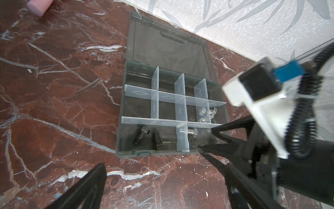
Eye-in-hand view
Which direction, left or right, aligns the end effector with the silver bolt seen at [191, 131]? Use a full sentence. The silver bolt seen at [191, 131] lies to the gripper's right.
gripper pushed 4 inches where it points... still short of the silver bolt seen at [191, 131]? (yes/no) yes
